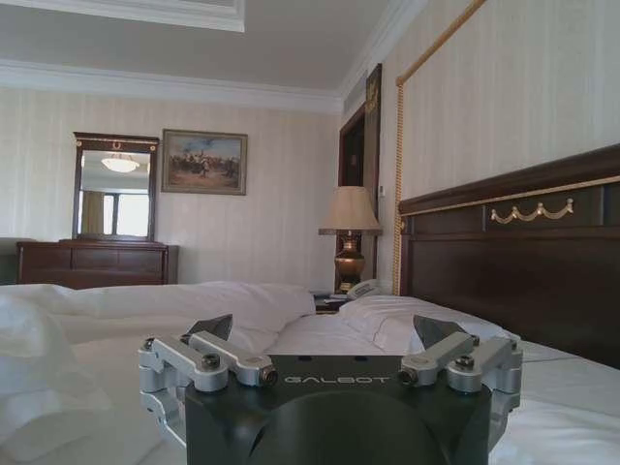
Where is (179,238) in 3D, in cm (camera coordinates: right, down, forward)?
(-119.1, 3.4, 358.6)

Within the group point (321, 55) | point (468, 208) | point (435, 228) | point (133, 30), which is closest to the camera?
point (468, 208)

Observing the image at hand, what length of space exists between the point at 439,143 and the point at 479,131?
0.33m

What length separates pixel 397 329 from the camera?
125.7 cm

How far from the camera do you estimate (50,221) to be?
3.40 m

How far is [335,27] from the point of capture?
271.5 centimetres

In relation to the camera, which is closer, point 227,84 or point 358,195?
point 358,195

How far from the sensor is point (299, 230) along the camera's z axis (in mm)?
3768

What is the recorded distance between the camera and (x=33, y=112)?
133.60 inches

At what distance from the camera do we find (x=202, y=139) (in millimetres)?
3632

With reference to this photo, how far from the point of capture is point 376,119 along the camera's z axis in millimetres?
2730

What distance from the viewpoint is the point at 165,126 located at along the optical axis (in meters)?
3.58

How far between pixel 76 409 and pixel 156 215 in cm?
335.0

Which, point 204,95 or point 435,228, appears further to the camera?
point 204,95

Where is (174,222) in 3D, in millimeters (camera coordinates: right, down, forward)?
(-1236, -122, 3583)

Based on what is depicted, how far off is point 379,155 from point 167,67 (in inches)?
82.36

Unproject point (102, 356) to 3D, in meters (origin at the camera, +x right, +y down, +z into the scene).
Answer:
(-0.339, 0.203, 0.627)

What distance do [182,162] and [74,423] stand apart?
3.40m

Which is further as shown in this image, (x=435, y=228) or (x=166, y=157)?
(x=166, y=157)

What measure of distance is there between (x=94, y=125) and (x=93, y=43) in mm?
769

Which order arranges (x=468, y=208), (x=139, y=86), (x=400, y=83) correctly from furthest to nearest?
(x=139, y=86), (x=400, y=83), (x=468, y=208)

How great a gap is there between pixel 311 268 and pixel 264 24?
2.16m

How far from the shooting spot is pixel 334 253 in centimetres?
382.1
